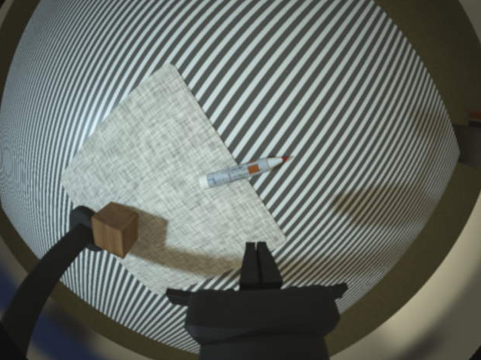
Could you work out the full three-part move from my fingertips to the marker @ (238, 172) in cm?
1.5 centimetres left, 2.7 centimetres up and 8.8 centimetres forward, relative to the hand.
Left of the end effector or right of it, where's the cube @ (115, 228)?
Left, that's it.
Quick check: fingertips to the cube @ (115, 228), along the approach axis, how far in cm?
Estimated 3.8 centimetres.
